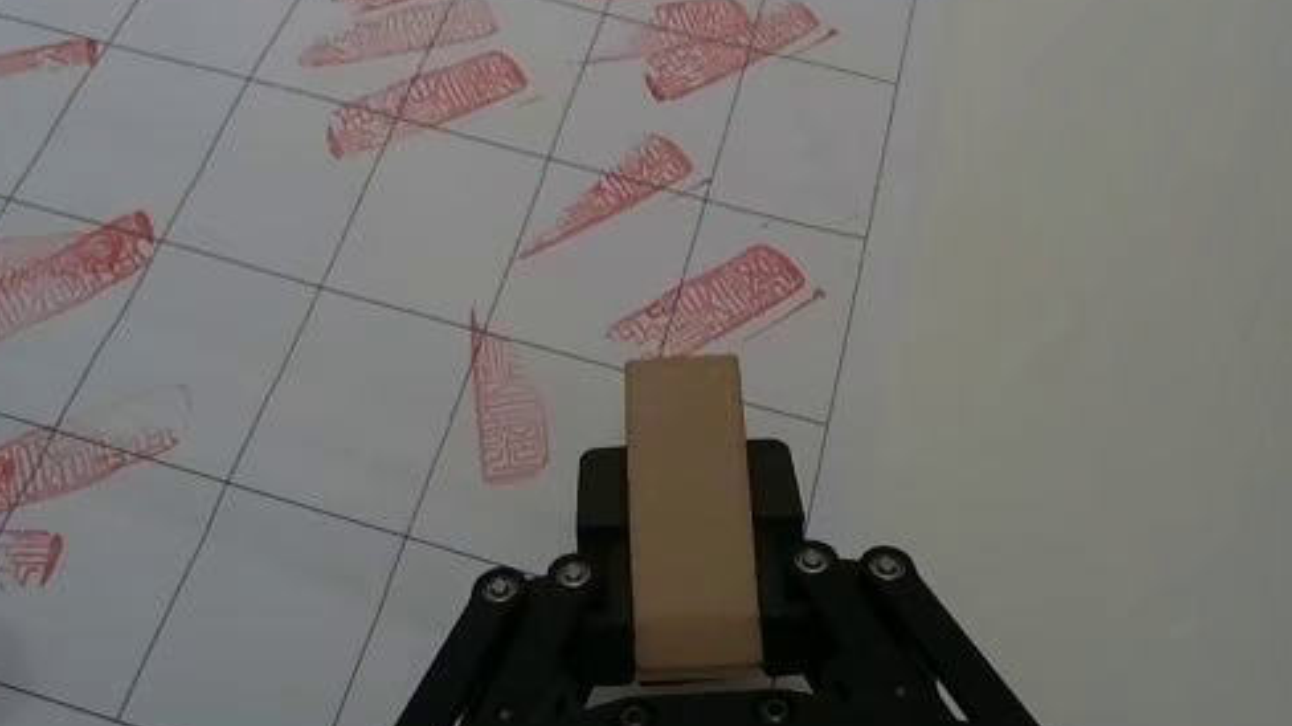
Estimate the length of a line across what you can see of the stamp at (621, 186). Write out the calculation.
Real size ≈ 3.7 cm
Opposite edges: (519, 254), (680, 147)
Size in pixels = √((680 − 519)² + (254 − 147)²) = 193 px
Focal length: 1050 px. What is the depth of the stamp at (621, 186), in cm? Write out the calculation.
Depth = focal length × real size / size in pixels = 1050 × 3.7 / 193 = 20.1 cm
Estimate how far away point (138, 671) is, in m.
0.173
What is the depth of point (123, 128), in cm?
20.7
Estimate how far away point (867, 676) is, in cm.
12.1
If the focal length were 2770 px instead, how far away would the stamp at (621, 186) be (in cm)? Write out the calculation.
Depth = focal length × real size / size in pixels = 2770 × 3.7 / 193 = 53.1 cm
